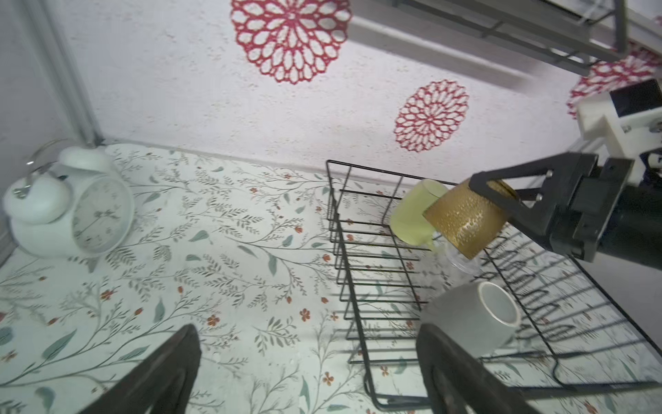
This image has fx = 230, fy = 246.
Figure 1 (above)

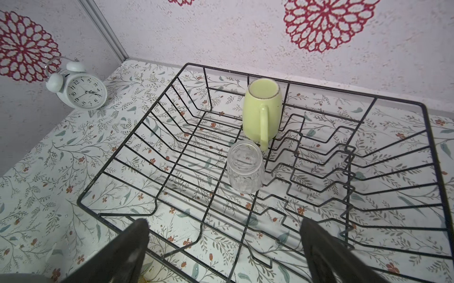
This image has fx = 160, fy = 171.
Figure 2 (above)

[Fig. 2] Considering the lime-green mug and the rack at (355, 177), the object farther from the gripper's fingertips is the rack.
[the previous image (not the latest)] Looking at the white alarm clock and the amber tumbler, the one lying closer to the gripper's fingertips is the amber tumbler.
